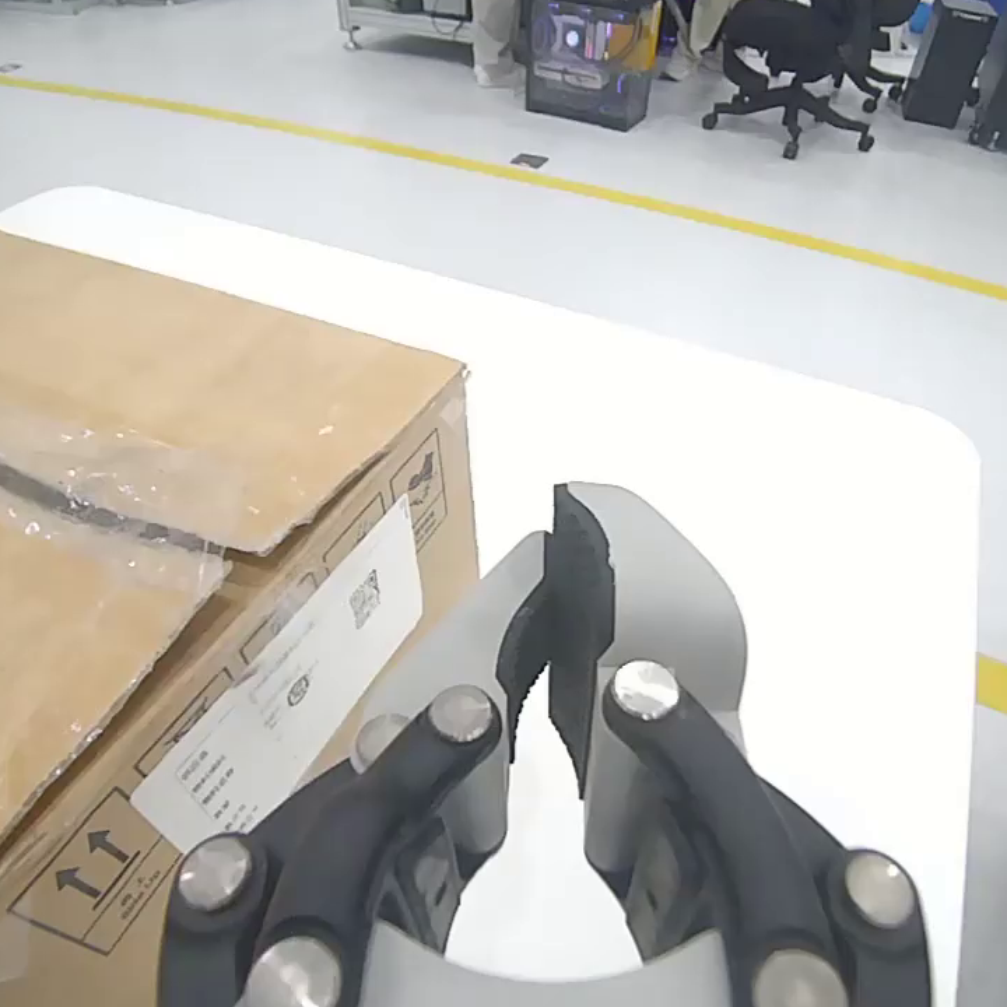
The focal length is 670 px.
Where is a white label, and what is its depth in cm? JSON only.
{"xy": [295, 676], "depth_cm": 22.5}
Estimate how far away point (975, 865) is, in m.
0.891
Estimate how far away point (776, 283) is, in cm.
193.2
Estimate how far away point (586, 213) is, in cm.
214.3
